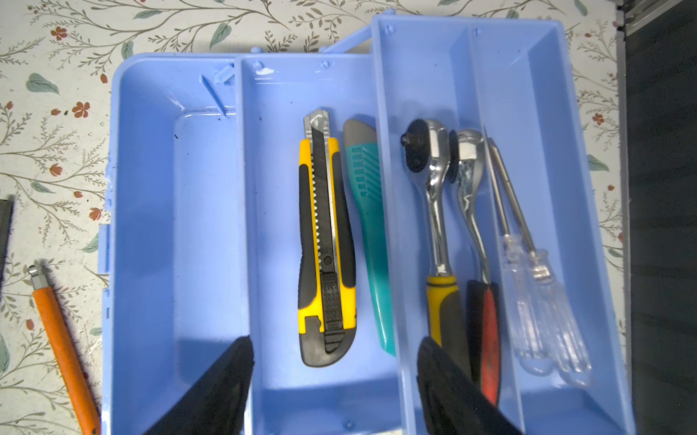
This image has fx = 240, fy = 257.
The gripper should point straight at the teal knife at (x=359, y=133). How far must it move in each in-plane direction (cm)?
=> Right by 1.9 centimeters, up by 5.6 centimeters.
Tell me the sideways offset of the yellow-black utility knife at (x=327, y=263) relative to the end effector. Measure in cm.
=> Left by 0.4 centimeters.
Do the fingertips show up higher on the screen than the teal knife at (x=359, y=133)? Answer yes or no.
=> No.
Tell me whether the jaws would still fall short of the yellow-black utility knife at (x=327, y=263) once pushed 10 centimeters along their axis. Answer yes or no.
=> No.
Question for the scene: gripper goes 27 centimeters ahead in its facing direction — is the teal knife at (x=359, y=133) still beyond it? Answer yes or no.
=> No.
